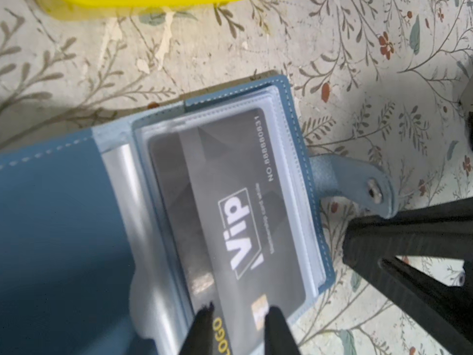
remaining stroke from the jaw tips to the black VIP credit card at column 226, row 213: 0.030 m
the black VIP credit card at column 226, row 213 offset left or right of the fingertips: Left 0.003 m
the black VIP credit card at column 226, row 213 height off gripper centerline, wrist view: Up 0.014 m
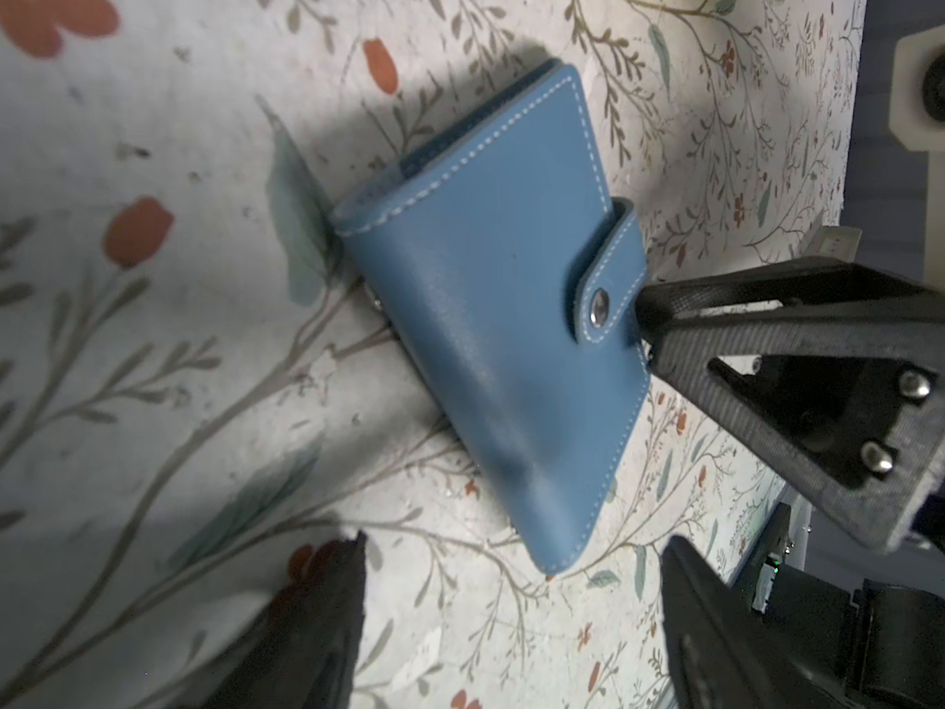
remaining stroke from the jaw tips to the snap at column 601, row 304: 0.048 m
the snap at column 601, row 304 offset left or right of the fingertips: Right 0.024 m
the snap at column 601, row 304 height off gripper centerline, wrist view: Up 0.030 m
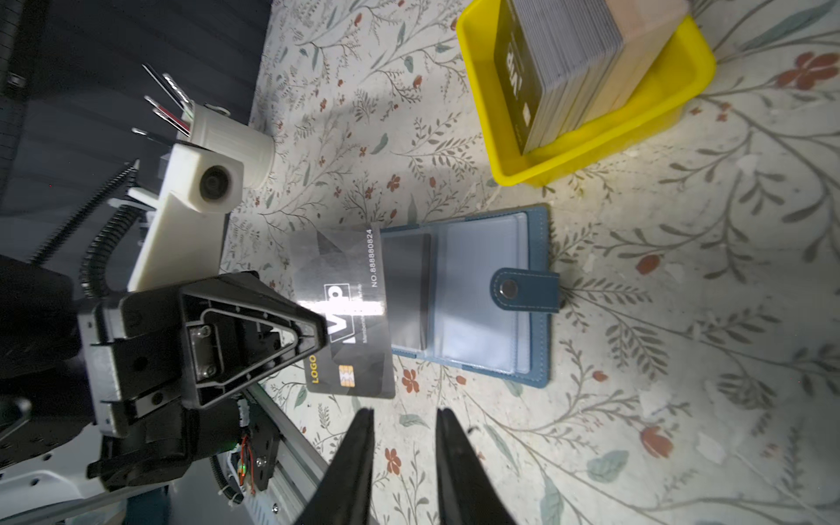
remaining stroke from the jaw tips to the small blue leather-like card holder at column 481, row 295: 0.106 m
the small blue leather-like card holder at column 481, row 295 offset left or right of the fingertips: Right 0.049 m
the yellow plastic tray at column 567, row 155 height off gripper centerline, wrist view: Up 0.065 m
